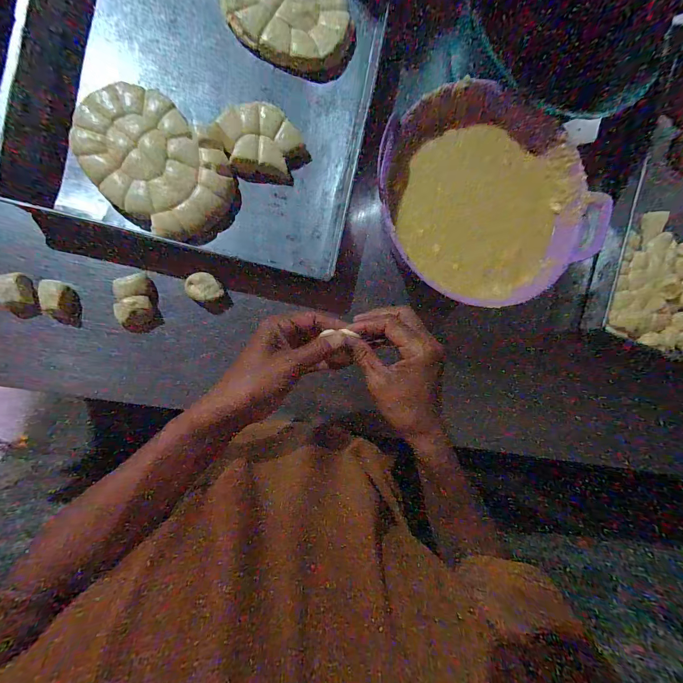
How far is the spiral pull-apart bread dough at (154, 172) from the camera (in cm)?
44.0
